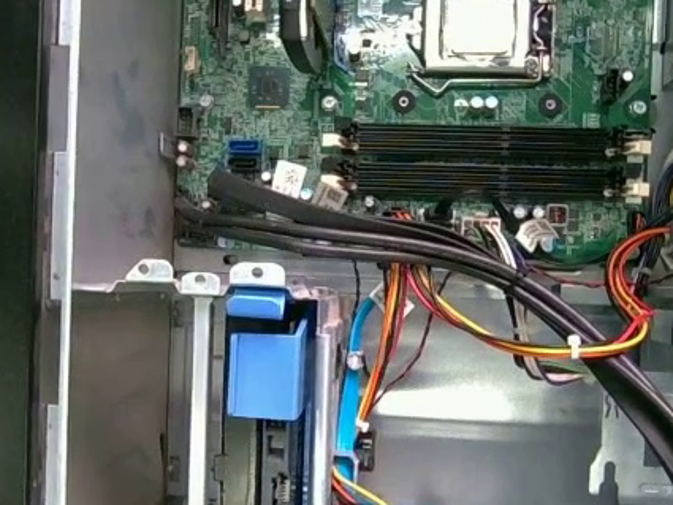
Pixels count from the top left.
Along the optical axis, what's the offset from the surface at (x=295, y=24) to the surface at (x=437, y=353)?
0.071 m

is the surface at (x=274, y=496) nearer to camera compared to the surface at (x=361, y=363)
Yes

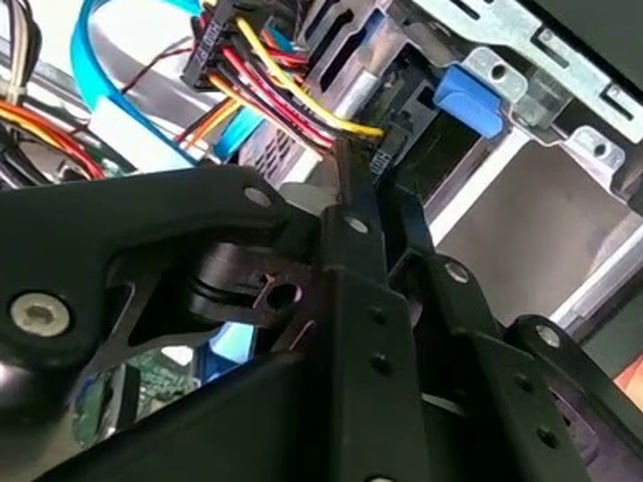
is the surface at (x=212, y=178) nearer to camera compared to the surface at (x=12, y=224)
No

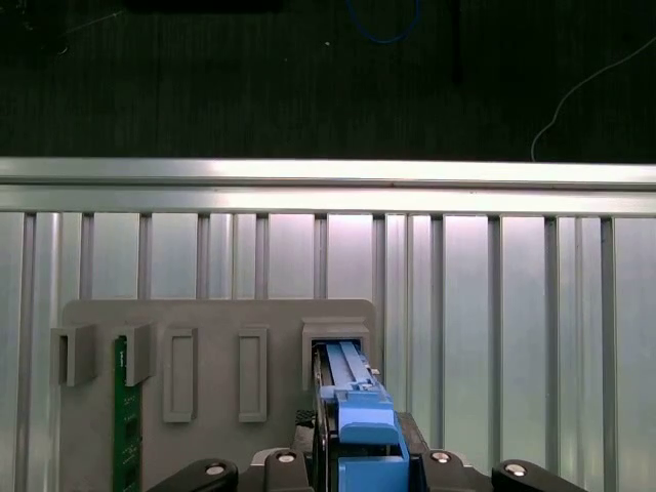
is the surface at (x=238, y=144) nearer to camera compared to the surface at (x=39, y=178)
No

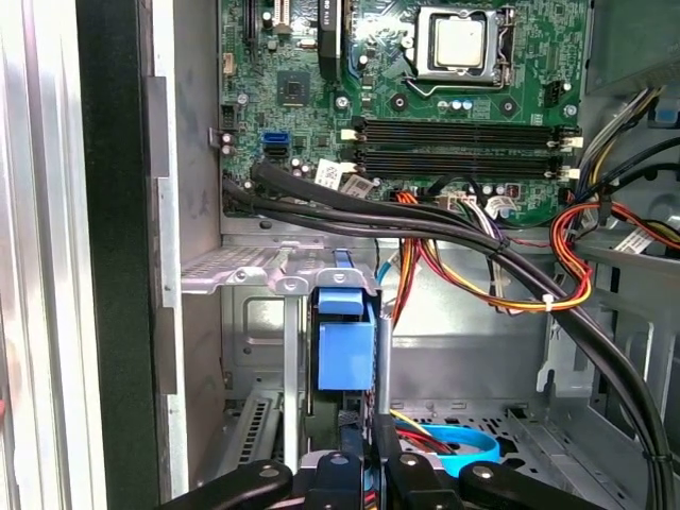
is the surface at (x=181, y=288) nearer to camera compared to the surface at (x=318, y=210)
Yes

